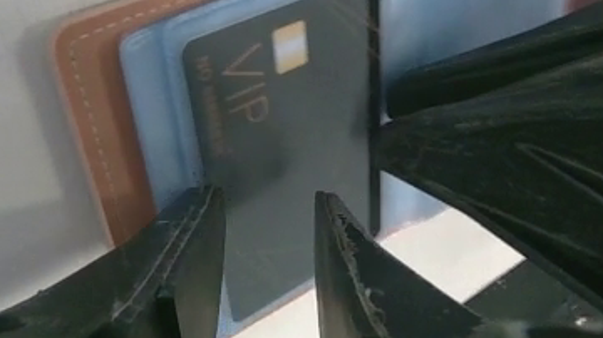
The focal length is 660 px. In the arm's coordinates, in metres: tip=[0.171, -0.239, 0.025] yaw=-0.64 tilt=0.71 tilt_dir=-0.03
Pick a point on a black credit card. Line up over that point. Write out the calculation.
Black credit card: pixel (285, 82)
Going straight down, the gripper lands at: (240, 175)
Gap right in the picture: about 0.013 m
Gap up in the picture: about 0.021 m
Picture right, in the arm's axes = (cos(yaw), sin(yaw)) = (cos(-0.64), sin(-0.64)) = (0.802, -0.597)
Picture up, in the arm's axes = (-sin(yaw), cos(yaw)) = (0.597, 0.802)
Move = gap right * picture right + gap up * picture up = 0.013 * (0.802, -0.597) + 0.021 * (0.597, 0.802) = (0.023, 0.009) m
Goal = tip + move = (0.171, -0.239) + (0.023, 0.009) = (0.194, -0.230) m
Distance to move = sqrt(0.023^2 + 0.009^2) = 0.025 m
Lined up before the move (within 0.02 m)? 0.025 >= 0.02, so no
